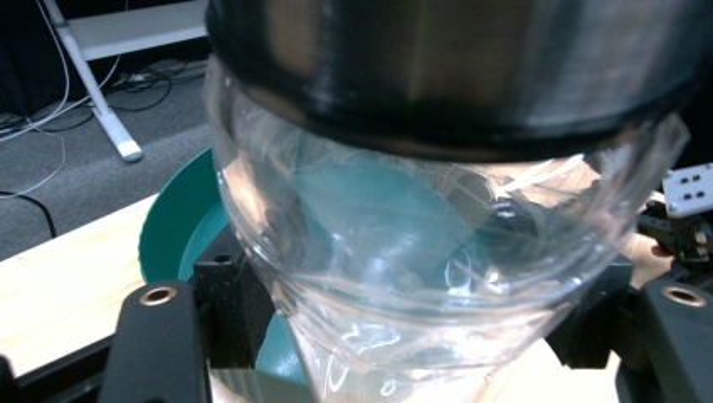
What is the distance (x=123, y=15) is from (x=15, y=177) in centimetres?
79.7

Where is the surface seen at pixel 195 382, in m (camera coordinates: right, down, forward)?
(-0.023, 0.026, 0.051)

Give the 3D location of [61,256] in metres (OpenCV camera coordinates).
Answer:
(-0.282, 0.052, 0.345)

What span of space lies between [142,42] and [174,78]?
1.041 ft

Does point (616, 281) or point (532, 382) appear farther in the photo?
point (532, 382)

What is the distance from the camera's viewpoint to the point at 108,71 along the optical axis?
1.70m

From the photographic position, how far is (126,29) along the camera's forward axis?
1.54 meters

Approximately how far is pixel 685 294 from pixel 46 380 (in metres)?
0.12

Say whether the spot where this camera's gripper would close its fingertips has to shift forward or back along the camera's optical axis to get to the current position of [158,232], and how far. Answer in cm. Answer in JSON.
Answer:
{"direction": "forward", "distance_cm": 17.1}

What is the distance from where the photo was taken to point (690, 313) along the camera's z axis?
6.3cm

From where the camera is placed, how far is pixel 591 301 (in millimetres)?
76

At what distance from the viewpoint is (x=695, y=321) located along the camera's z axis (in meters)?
0.06

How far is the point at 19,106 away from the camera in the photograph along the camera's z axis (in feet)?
4.97

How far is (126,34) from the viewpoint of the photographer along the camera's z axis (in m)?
1.53

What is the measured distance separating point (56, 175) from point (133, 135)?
0.31 m

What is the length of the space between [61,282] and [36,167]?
1399 mm

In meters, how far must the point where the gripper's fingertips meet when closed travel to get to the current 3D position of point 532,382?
0.26

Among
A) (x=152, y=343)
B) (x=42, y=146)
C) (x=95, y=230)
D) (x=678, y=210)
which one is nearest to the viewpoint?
(x=152, y=343)

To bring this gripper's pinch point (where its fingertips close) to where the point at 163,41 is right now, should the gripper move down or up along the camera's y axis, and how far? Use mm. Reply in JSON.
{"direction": "up", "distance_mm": 723}

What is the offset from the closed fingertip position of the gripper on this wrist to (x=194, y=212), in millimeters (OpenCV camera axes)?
(-158, 2, 219)

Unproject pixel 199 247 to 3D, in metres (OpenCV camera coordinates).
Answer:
(-0.141, 0.041, 0.326)

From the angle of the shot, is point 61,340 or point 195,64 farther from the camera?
point 195,64

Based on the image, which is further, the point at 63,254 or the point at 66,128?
the point at 66,128

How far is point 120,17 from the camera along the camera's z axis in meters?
1.56

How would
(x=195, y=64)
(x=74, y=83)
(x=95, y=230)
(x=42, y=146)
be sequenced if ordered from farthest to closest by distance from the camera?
(x=195, y=64)
(x=74, y=83)
(x=42, y=146)
(x=95, y=230)

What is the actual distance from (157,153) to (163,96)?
1.467 ft

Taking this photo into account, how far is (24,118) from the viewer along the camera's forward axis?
5.034 feet
